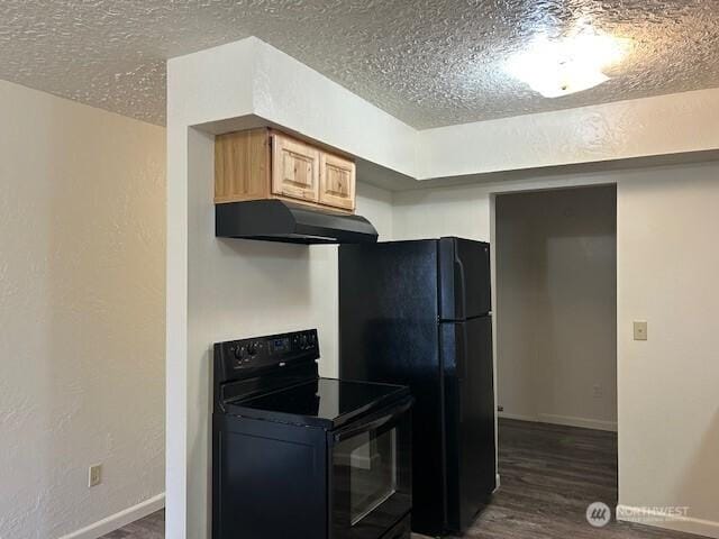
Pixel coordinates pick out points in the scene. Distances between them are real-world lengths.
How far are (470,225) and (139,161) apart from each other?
82.6 inches

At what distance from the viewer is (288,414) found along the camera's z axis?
2.08m

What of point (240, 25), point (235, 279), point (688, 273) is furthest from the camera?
point (688, 273)

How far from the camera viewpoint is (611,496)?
3447mm

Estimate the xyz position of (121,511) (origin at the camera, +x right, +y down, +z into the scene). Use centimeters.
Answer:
(-134, 136, 309)

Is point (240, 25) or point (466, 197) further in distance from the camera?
point (466, 197)

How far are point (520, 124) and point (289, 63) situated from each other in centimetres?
151

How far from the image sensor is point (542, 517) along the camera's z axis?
3.18 m

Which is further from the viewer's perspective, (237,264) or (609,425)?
(609,425)

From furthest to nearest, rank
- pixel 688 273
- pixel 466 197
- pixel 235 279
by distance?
pixel 466 197 > pixel 688 273 > pixel 235 279

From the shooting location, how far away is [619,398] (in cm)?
318

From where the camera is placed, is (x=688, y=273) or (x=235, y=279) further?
(x=688, y=273)

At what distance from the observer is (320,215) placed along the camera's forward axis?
91.4 inches

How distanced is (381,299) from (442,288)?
373mm

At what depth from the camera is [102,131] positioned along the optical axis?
2992 millimetres

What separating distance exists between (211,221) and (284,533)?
126cm

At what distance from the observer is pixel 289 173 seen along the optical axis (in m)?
2.32

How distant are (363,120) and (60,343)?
1.90 metres

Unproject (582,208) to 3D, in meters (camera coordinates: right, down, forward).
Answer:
(2.07, -0.57, 5.09)

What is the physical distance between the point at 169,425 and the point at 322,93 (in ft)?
5.18

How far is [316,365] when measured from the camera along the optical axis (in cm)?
290

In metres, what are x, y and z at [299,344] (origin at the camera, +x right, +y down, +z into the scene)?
(-0.30, 0.37, 2.76)

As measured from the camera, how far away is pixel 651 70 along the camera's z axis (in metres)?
2.46
